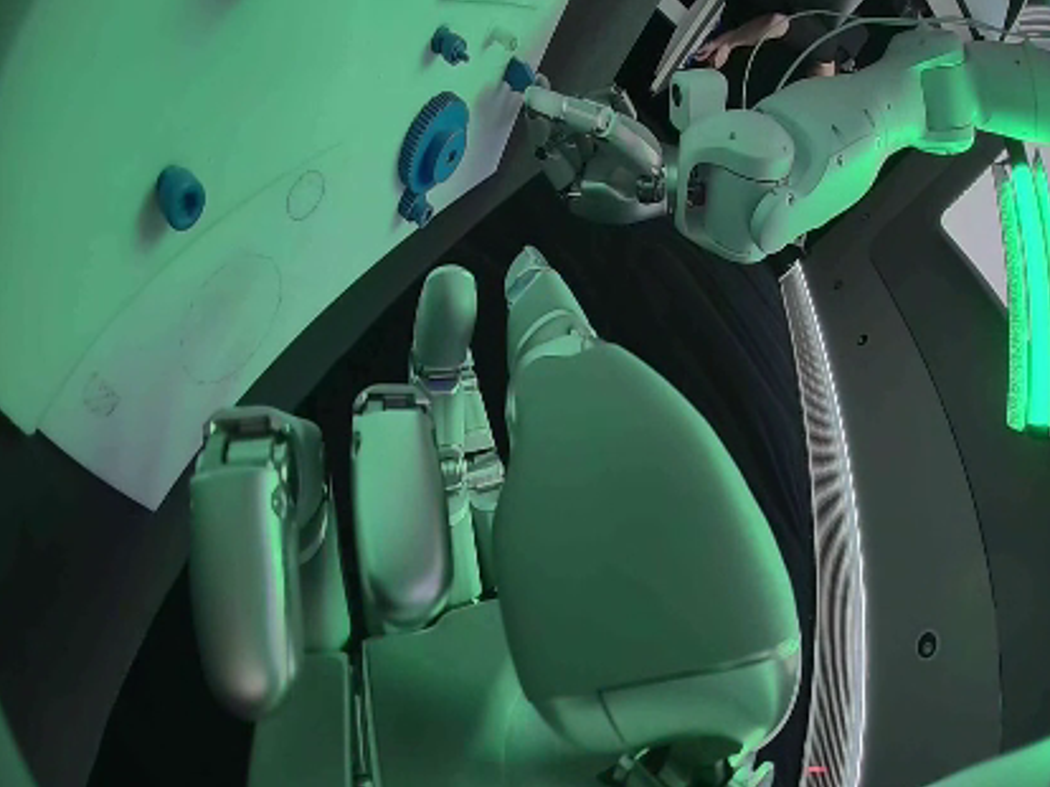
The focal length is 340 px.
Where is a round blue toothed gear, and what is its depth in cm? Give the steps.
Location: (432, 148)
Edges: (411, 192), (458, 97)
Span in the image = √((458 − 411)² + (192 − 97)²) = 106 px
Actual span ≈ 6.0 cm
Distance = focal length × actual span / span in the image = 340 × 6.0 / 106 = 19.2 cm
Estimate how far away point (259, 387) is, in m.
0.184
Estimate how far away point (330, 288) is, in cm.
20.5
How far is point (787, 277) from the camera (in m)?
2.210
